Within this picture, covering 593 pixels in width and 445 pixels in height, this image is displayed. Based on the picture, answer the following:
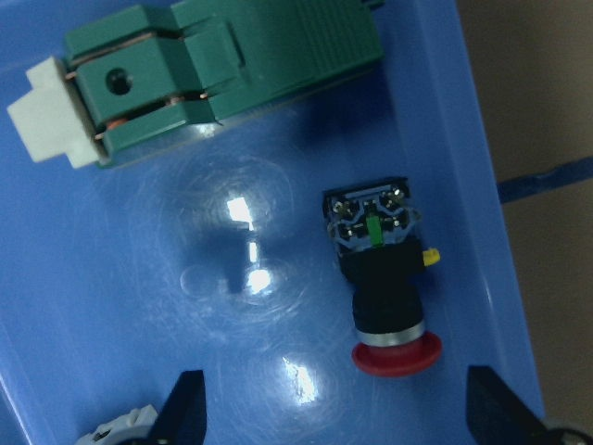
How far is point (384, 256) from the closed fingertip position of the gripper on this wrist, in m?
0.05

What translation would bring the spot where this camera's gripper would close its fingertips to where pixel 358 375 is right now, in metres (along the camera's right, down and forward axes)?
(0.017, 0.017, 0.051)

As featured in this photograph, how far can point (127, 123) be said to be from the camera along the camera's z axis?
0.15 meters

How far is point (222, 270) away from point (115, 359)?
0.225 ft

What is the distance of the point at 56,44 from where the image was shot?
0.17 metres

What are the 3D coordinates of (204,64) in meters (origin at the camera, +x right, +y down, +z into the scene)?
(-0.034, -0.057, 0.154)

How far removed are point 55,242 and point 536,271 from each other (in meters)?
0.23

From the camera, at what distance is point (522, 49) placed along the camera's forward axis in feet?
0.61

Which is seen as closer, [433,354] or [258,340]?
[433,354]

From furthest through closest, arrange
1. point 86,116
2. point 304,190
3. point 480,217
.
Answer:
point 304,190
point 480,217
point 86,116

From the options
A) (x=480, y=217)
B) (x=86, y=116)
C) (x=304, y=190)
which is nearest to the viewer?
(x=86, y=116)

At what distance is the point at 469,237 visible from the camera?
0.18m

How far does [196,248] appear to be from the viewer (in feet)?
0.65

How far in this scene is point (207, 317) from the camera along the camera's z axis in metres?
0.20

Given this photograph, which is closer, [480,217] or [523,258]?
[480,217]

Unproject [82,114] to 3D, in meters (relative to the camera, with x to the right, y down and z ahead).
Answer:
(-0.075, -0.038, 0.149)

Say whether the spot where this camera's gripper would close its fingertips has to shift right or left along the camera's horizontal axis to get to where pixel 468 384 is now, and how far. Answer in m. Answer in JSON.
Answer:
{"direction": "right", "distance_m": 0.045}

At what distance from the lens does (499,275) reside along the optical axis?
17.6 centimetres

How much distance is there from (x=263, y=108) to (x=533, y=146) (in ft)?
0.40

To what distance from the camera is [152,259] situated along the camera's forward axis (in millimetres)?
198

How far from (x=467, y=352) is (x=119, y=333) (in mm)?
164

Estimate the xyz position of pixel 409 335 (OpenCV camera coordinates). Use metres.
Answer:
(0.045, 0.045, 0.174)

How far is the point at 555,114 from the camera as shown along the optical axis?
192 millimetres

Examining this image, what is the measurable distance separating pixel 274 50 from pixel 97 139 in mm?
71

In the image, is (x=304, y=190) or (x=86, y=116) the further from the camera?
(x=304, y=190)

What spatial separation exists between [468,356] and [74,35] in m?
0.21

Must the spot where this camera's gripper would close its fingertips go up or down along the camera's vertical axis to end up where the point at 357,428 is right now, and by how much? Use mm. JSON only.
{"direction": "down", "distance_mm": 45}
